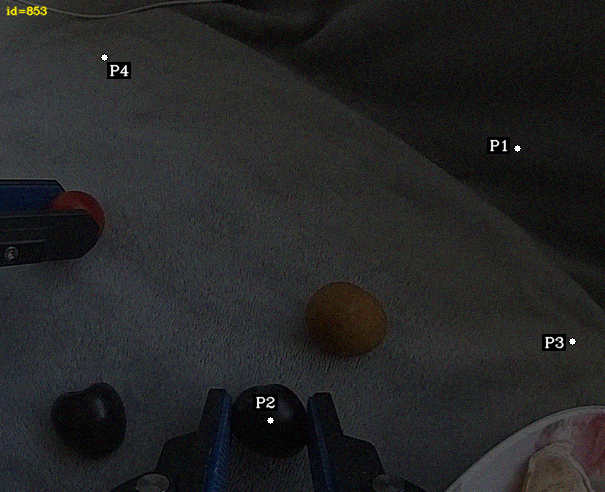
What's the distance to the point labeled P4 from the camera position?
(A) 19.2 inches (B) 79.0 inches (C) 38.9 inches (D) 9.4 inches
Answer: (D) 9.4 inches
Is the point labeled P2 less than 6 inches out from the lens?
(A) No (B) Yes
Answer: (B) Yes
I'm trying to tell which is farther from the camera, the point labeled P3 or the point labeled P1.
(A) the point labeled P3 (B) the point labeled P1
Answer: (B) the point labeled P1
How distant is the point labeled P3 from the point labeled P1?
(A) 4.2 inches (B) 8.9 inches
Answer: (A) 4.2 inches
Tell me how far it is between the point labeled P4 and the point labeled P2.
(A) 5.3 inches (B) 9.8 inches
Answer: (B) 9.8 inches
